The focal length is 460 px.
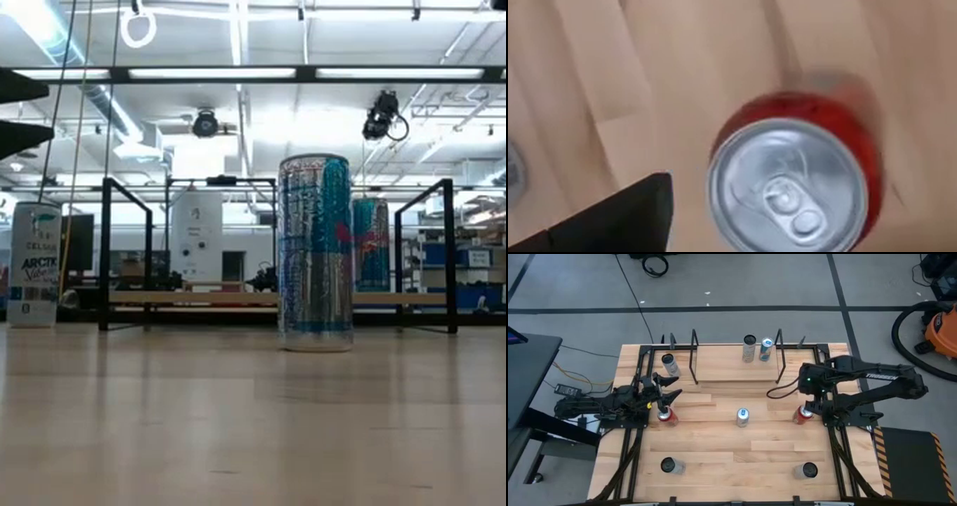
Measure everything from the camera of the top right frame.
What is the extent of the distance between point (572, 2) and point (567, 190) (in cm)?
12.7

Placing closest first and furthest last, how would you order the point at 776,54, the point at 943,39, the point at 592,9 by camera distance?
the point at 943,39 < the point at 776,54 < the point at 592,9

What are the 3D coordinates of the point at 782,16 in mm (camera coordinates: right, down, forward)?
(30, -64, 264)

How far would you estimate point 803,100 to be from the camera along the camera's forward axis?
0.158 meters

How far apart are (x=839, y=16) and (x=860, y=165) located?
0.442 feet

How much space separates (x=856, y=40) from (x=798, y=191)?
0.446 ft

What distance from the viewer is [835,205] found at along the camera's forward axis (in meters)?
0.149

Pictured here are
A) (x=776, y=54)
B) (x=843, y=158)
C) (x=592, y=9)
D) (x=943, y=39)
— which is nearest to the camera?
(x=843, y=158)

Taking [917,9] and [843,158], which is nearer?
[843,158]

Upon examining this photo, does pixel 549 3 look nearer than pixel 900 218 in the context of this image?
No

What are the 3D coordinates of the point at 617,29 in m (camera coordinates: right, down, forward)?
(-0.071, -0.061, 0.294)

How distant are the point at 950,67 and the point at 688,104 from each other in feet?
0.516

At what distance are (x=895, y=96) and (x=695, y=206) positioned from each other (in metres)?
0.145

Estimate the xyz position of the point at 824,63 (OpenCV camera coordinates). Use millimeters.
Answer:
(55, -37, 264)

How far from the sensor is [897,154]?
0.265 meters

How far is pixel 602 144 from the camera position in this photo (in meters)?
0.316

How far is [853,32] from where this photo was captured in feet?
0.838

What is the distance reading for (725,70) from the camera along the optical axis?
0.281m

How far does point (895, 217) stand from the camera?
27.3cm

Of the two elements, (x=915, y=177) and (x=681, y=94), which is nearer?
(x=915, y=177)

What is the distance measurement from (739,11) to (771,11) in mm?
19

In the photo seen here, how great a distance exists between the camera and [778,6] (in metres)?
0.263

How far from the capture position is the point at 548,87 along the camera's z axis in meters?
0.318
